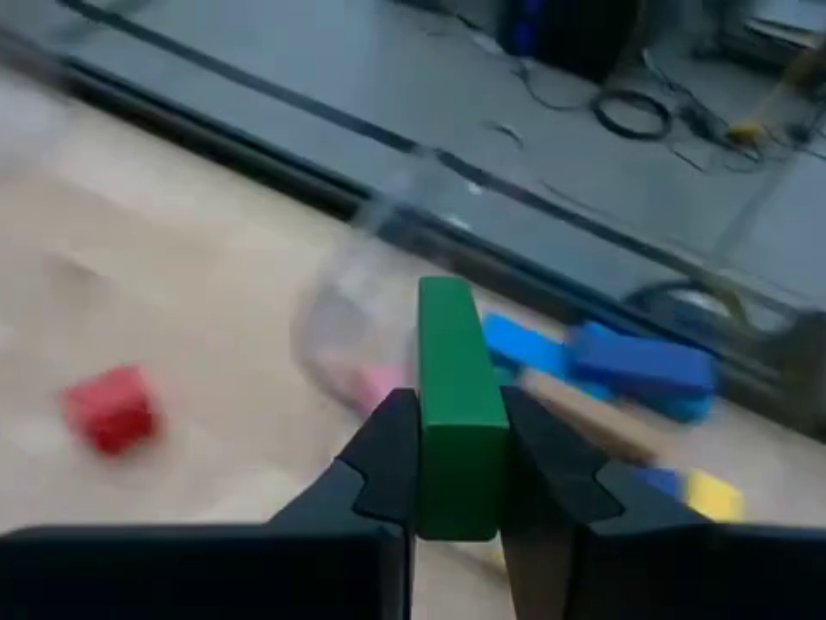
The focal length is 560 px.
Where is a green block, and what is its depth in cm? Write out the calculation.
Location: (455, 372)
Endpoints: (420, 408), (503, 408)
Apparent size = 503 - 420 = 83 px
Physical size: about 1.4 cm
Depth = focal length * physical size / apparent size = 560 * 1.4 / 83 = 9.4 cm
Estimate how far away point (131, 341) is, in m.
0.29
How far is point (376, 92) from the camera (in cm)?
191.4
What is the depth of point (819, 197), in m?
1.94
